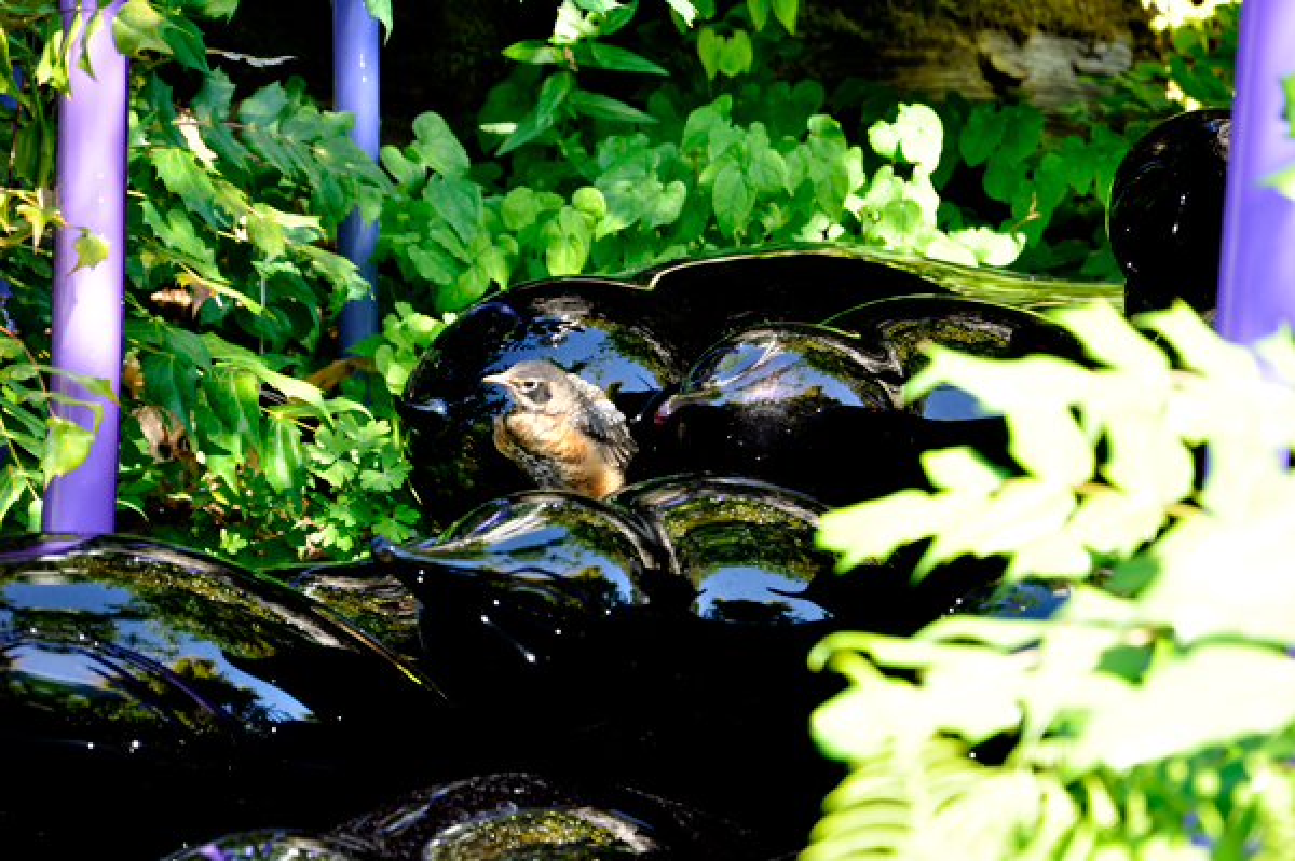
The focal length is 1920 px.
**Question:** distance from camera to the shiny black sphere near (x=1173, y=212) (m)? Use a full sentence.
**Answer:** Measured from the camera, the shiny black sphere near (x=1173, y=212) is 1.50 m away.

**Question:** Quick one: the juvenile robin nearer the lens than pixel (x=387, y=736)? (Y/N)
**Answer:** N

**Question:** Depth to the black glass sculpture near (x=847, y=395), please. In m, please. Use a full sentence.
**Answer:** Along the camera's viewing axis, the black glass sculpture near (x=847, y=395) is 1.55 m out.

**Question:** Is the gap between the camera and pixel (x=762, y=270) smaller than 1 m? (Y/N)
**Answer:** N

